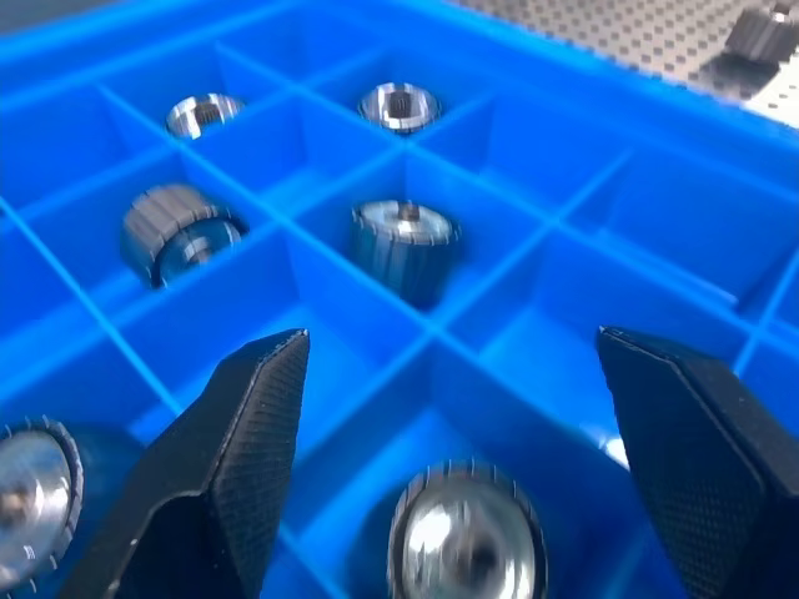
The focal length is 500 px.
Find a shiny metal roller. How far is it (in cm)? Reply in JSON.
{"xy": [467, 537], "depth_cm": 9.7}
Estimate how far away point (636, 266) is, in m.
0.129
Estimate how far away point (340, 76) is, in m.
0.194
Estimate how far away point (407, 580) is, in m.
0.094
